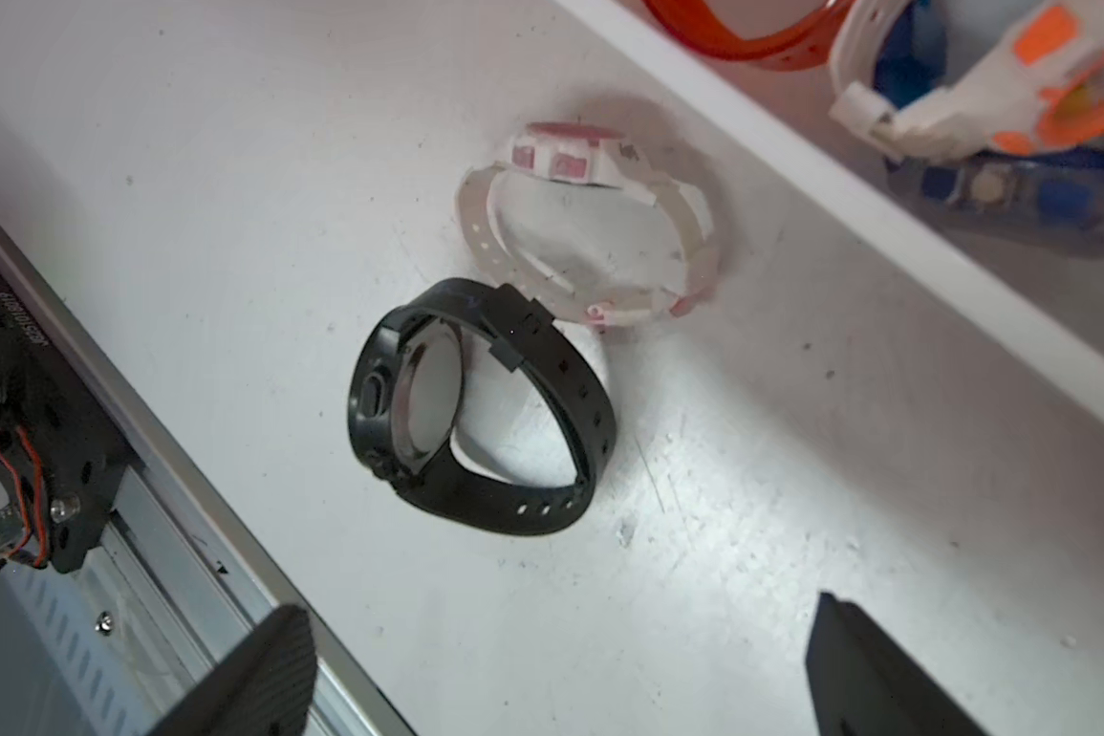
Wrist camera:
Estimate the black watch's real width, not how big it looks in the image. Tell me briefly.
About 2.7 in across.
